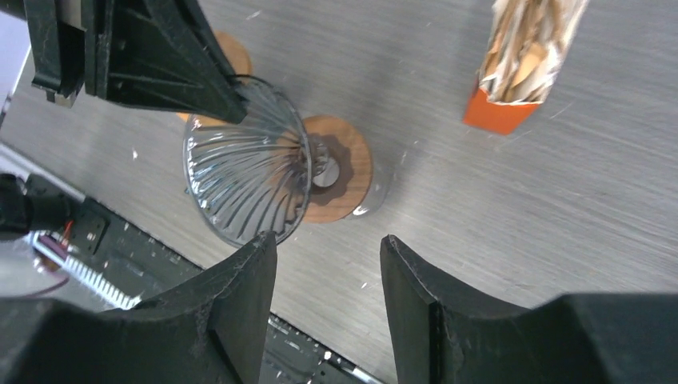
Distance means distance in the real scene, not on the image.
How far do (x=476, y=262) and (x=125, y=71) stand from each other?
0.393m

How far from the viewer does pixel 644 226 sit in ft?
1.210

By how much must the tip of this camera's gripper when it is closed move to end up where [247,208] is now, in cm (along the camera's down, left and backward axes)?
(-1.0, 5.4, -7.7)

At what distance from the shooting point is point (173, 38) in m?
0.164

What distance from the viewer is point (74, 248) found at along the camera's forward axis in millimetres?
584

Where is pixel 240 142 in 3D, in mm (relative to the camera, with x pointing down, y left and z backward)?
(-37, 65, -236)

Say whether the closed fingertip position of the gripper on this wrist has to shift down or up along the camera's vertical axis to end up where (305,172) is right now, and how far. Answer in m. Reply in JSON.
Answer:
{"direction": "up", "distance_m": 0.032}

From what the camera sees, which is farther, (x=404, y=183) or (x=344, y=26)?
(x=344, y=26)

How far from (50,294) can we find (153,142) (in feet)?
1.084

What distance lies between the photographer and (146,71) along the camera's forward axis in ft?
0.611

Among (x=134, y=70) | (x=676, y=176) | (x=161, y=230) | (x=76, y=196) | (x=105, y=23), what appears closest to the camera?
(x=105, y=23)

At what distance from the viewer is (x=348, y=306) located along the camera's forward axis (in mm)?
455

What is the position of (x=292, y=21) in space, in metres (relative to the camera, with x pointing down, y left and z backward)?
(-0.252, 0.061, -0.496)

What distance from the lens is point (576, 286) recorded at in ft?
1.258

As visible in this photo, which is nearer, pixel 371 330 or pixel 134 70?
pixel 134 70

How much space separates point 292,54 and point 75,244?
0.482 meters

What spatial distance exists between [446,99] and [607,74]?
174 millimetres

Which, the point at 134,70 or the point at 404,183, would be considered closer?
the point at 134,70

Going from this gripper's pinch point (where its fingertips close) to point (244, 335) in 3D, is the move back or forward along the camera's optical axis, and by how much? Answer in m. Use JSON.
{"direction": "back", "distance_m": 0.056}

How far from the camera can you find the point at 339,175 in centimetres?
31.9

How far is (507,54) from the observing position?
0.287 metres

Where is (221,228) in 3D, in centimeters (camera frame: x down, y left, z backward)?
(2.1, 7.5, -23.0)

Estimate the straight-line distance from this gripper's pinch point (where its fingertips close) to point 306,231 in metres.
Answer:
0.329

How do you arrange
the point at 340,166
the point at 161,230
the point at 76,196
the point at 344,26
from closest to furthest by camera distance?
the point at 340,166, the point at 344,26, the point at 161,230, the point at 76,196

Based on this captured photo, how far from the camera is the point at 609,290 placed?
375mm

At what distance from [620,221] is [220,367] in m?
0.452

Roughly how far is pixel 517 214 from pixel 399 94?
206 millimetres
